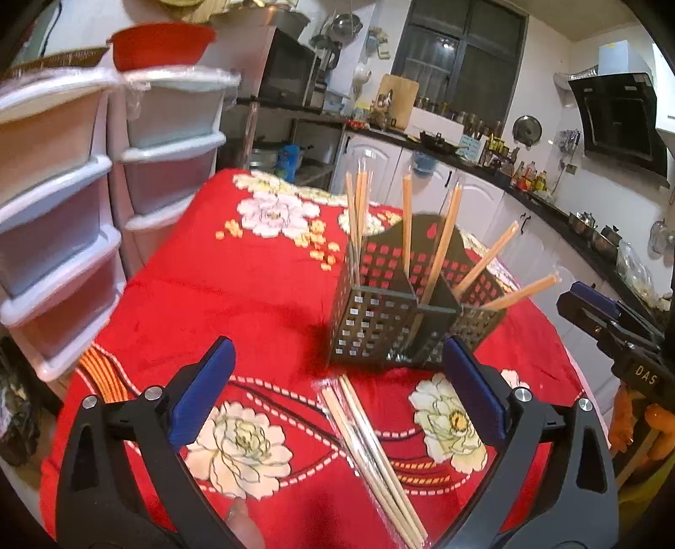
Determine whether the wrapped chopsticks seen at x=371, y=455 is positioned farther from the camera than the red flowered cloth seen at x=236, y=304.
No
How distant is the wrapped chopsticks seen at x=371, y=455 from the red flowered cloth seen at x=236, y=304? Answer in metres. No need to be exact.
Around 0.22 m
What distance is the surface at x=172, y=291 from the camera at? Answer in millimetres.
Around 281 mm
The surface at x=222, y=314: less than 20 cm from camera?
No
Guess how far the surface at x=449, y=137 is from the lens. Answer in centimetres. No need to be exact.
Around 191 cm
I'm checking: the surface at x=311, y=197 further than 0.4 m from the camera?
Yes
